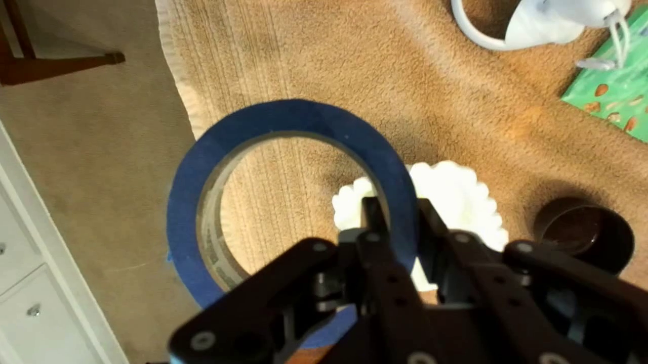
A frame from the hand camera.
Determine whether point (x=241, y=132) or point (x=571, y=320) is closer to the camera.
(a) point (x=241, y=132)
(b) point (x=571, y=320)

(b)

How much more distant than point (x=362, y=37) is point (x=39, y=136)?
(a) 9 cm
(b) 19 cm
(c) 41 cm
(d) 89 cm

(d)

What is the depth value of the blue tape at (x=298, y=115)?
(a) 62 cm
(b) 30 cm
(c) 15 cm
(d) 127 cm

(c)

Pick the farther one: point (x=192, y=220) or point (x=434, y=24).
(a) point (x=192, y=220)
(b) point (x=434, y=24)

(b)

